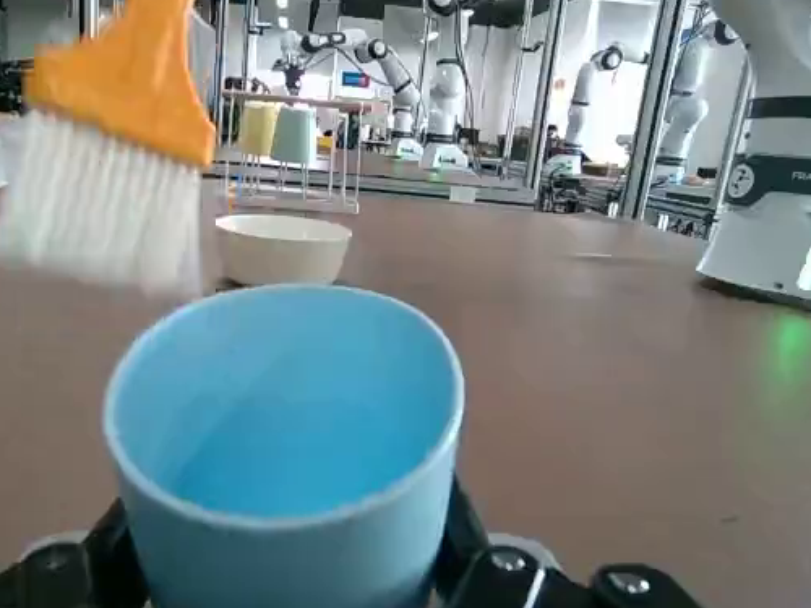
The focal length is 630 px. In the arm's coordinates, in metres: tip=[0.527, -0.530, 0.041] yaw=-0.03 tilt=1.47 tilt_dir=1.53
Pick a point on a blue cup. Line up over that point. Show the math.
Blue cup: at (287, 464)
Going straight down, the gripper lands at: (302, 490)
Gap right in the picture ≈ -0.003 m
Gap up in the picture ≈ -0.004 m
Picture right, in the arm's axes = (cos(yaw), sin(yaw)) = (cos(-0.03), sin(-0.03)) = (1.000, -0.030)
Picture up, in the arm's axes = (-sin(yaw), cos(yaw)) = (0.030, 1.000)
Move = gap right × picture right + gap up × picture up = -0.003 × (1.000, -0.030) + (-0.004) × (0.030, 1.000) = (-0.003, -0.004) m
New position = tip + move = (0.527, -0.530) + (-0.003, -0.004) = (0.524, -0.534) m
Distance to move = √((-0.003)² + (-0.004)²) = 0.005 m
Lined up to begin with (within 0.02 m)? 0.005 < 0.02, so yes
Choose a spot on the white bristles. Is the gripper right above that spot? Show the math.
White bristles: at (99, 205)
Going straight down, the gripper lands at: (302, 490)
Gap right in the picture ≈ -0.065 m
Gap up in the picture ≈ 0.042 m
Picture right, in the arm's axes = (cos(yaw), sin(yaw)) = (cos(-0.03), sin(-0.03)) = (1.000, -0.030)
Picture up, in the arm's axes = (-sin(yaw), cos(yaw)) = (0.030, 1.000)
Move = gap right × picture right + gap up × picture up = -0.065 × (1.000, -0.030) + 0.042 × (0.030, 1.000) = (-0.064, 0.044) m
New position = tip + move = (0.527, -0.530) + (-0.064, 0.044) = (0.463, -0.486) m
Distance to move = √((-0.064)² + 0.044²) = 0.078 m
Lined up (within 0.02 m)? 0.078 ≥ 0.02, so no
